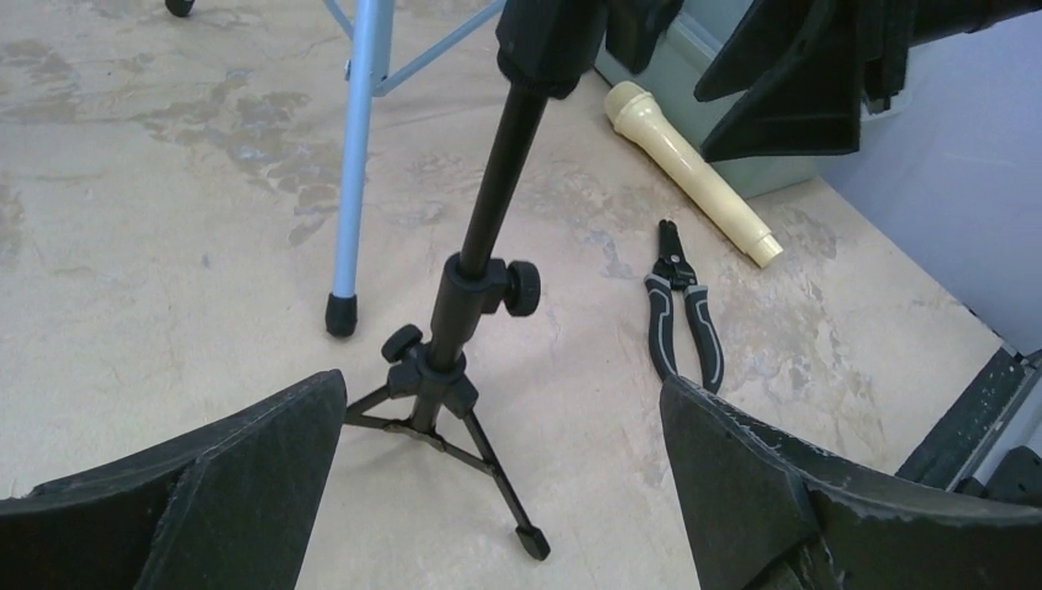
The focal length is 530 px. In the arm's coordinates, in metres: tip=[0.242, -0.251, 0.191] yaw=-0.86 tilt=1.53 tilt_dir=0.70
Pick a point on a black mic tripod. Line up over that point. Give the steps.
Black mic tripod: at (552, 30)
Spot straight below the gripper: (427, 549)
Gap right in the picture ≈ -0.009 m, ignoring height (the point only appears right of the landing spot because of the viewpoint)
Gap up in the picture ≈ 0.040 m
Picture right, in the arm's axes = (cos(yaw), sin(yaw)) = (cos(-0.86), sin(-0.86)) = (0.652, -0.758)
Picture up, in the arm's axes = (-sin(yaw), cos(yaw)) = (0.758, 0.652)
Move = gap right × picture right + gap up × picture up = -0.009 × (0.652, -0.758) + 0.040 × (0.758, 0.652) = (0.024, 0.033) m
Goal = tip + move = (0.242, -0.251) + (0.024, 0.033) = (0.266, -0.218) m
Distance to move = √(0.024² + 0.033²) = 0.041 m
Lined up before the move (within 0.02 m)? 0.041 ≥ 0.02, so no
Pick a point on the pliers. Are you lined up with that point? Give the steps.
Pliers: at (671, 277)
Spot straight below the gripper: (427, 549)
Gap right in the picture ≈ 0.176 m
Gap up in the picture ≈ 0.220 m
Picture right, in the arm's axes = (cos(yaw), sin(yaw)) = (cos(-0.86), sin(-0.86)) = (0.652, -0.758)
Picture up, in the arm's axes = (-sin(yaw), cos(yaw)) = (0.758, 0.652)
Move = gap right × picture right + gap up × picture up = 0.176 × (0.652, -0.758) + 0.220 × (0.758, 0.652) = (0.282, 0.010) m
Goal = tip + move = (0.242, -0.251) + (0.282, 0.010) = (0.524, -0.241) m
Distance to move = √(0.282² + 0.010²) = 0.282 m
Lined up (within 0.02 m)? 0.282 ≥ 0.02, so no
